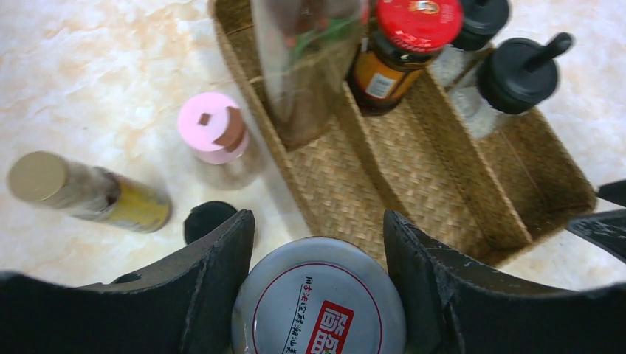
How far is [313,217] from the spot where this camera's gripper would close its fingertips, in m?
0.13

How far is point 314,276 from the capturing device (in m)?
0.11

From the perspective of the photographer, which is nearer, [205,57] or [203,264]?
[203,264]

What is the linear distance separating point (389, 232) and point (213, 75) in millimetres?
295

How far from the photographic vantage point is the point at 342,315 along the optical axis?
0.10 metres

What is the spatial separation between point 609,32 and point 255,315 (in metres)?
0.58

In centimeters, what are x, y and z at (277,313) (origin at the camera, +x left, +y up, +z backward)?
(1.3, -4.4, -10.2)

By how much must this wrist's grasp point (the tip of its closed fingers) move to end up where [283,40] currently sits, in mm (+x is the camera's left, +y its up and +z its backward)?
(19, 94, -25)

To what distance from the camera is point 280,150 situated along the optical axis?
28.0 centimetres

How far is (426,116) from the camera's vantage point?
1.157 ft

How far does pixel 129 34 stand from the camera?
0.35 metres

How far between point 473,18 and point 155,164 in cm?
33.0

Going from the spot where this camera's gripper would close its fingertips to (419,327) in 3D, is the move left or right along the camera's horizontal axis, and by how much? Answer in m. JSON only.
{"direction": "right", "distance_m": 0.031}

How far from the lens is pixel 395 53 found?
249 mm

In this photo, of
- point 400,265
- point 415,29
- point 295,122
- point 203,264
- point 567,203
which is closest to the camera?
point 203,264

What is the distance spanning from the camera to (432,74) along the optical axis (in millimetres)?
314

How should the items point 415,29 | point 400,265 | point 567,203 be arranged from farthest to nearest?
1. point 567,203
2. point 415,29
3. point 400,265

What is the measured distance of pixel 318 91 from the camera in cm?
23.3

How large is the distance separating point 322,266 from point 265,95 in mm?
217

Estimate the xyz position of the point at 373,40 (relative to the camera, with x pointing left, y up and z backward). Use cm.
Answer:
(-4.5, 11.1, -26.0)

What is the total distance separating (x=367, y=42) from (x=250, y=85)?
0.363 feet

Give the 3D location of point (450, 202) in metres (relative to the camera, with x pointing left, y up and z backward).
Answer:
(-0.145, -0.028, -0.348)

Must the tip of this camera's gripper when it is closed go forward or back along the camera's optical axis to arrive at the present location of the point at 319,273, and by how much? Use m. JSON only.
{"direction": "back", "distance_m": 0.043}

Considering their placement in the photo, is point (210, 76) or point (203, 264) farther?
point (210, 76)

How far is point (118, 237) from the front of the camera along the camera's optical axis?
305 mm

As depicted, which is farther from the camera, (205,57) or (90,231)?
(205,57)

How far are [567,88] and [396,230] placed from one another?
0.42 m
